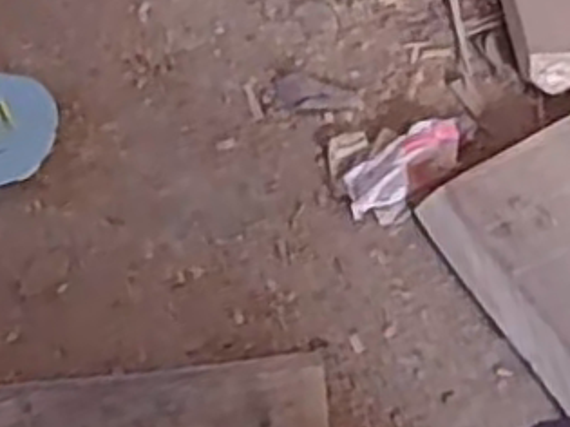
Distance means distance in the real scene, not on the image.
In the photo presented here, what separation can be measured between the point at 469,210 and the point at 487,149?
0.254ft

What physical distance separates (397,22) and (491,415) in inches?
13.80

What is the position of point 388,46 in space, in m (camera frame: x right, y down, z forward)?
(0.089, -0.146, 0.968)

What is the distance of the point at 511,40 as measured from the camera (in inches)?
38.18

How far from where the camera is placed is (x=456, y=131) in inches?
36.67

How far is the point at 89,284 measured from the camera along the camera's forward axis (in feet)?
2.85

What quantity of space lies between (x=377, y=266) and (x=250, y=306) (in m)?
0.11

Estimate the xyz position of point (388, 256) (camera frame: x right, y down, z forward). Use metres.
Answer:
(0.082, 0.034, 0.896)

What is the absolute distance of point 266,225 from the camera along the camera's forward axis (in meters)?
0.90

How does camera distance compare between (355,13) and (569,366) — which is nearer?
(569,366)

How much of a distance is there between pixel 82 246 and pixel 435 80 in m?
0.34

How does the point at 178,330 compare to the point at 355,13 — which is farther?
the point at 355,13

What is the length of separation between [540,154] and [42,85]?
41.9cm

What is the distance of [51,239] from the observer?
2.893 ft

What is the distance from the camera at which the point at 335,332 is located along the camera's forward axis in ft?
2.85

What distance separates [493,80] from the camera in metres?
0.96

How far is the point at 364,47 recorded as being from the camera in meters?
0.96

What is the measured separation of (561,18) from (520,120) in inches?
3.70

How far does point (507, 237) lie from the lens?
87.0 centimetres

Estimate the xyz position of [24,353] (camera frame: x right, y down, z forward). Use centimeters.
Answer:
(-20.2, 10.9, 84.5)
